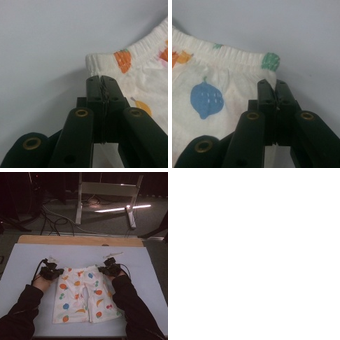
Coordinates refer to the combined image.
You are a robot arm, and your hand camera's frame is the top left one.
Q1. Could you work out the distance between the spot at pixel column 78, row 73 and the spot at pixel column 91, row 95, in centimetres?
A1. Close to 6.8 cm.

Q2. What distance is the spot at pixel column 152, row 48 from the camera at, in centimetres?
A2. It's roughly 16.2 cm from the lens.

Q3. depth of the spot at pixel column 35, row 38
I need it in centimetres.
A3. 16.6 cm, roughly.

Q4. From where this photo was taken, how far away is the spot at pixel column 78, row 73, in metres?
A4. It's about 0.150 m away.

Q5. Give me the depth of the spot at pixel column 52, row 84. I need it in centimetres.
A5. I'd say 14.2 cm.

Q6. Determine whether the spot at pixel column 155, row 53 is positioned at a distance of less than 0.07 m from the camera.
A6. No

